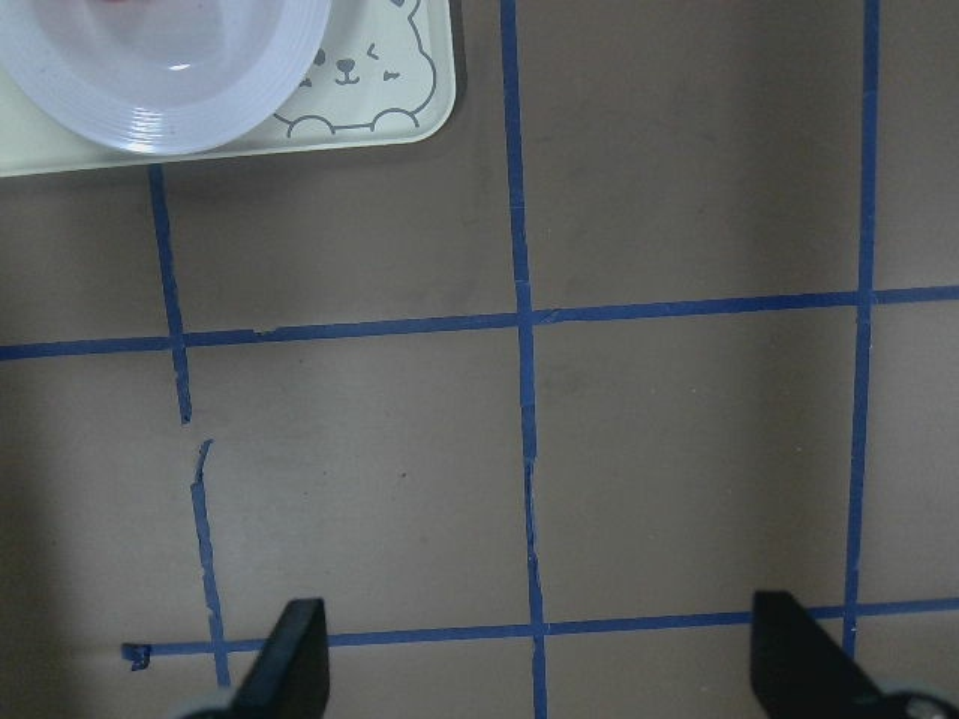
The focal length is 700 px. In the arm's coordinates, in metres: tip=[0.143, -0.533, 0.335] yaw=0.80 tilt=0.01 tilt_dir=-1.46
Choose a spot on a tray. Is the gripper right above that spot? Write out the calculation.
Tray: pixel (412, 90)
Going straight down, the gripper lands at: (502, 386)
Offset right in the picture ≈ -0.056 m
Offset up in the picture ≈ 0.199 m
Picture right, in the arm's axes = (cos(yaw), sin(yaw)) = (cos(0.80), sin(0.80)) = (0.697, 0.717)
Picture up, in the arm's axes = (-sin(yaw), cos(yaw)) = (-0.717, 0.697)
Move = offset right * picture right + offset up * picture up = -0.056 * (0.697, 0.717) + 0.199 * (-0.717, 0.697) = (-0.182, 0.099) m
Target = tip + move = (0.143, -0.533) + (-0.182, 0.099) = (-0.039, -0.434) m
Length of the move = sqrt((-0.182)^2 + 0.099^2) = 0.207 m
Lined up (within 0.02 m)? 0.207 >= 0.02, so no
